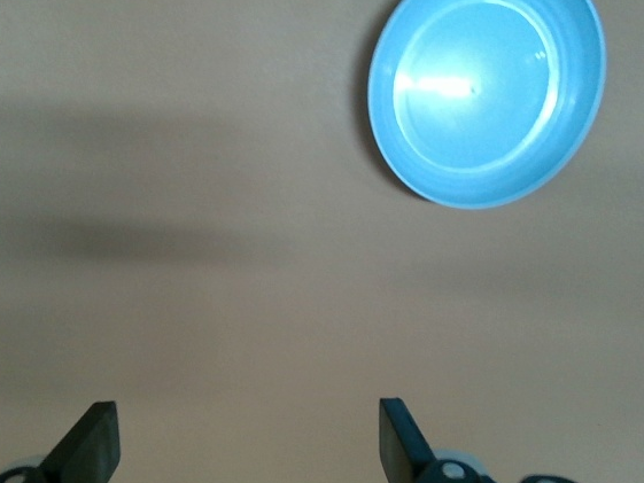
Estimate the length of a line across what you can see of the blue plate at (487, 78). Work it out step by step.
Actual size ~ 19.6 cm
Edges: (369, 87), (603, 87)
Size in the image = 603 - 369 = 234 px
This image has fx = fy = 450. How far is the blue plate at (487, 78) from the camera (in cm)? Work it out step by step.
Depth = focal length * actual size / size in the image = 450 * 19.6 / 234 = 37.7 cm
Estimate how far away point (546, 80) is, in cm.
37.6
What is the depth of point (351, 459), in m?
0.492
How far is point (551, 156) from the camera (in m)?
0.385
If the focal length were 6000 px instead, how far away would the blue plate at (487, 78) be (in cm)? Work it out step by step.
Depth = focal length * actual size / size in the image = 6000 * 19.6 / 234 = 502.6 cm
